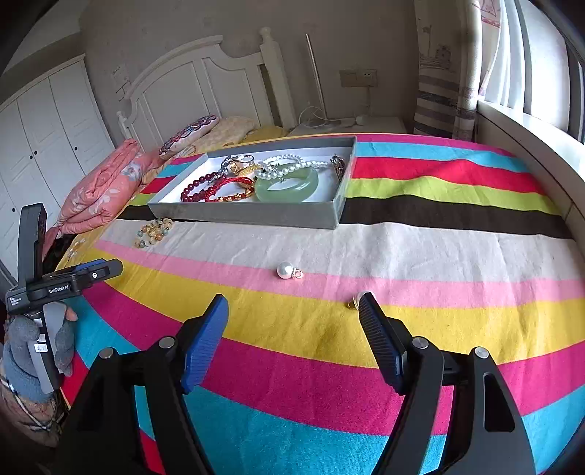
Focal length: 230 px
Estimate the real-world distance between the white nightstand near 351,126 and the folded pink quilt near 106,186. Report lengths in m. 1.204 meters
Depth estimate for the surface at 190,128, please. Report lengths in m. 0.924 meters
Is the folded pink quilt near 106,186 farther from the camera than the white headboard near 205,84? no
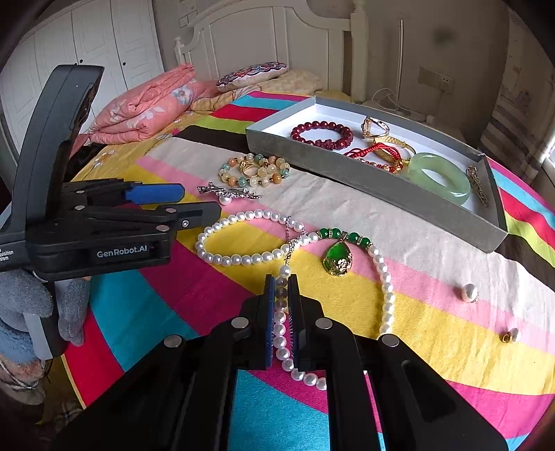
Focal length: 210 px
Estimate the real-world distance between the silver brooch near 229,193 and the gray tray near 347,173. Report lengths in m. 0.106 meters
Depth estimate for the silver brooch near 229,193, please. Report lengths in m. 0.184 meters
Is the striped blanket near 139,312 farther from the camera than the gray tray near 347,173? no
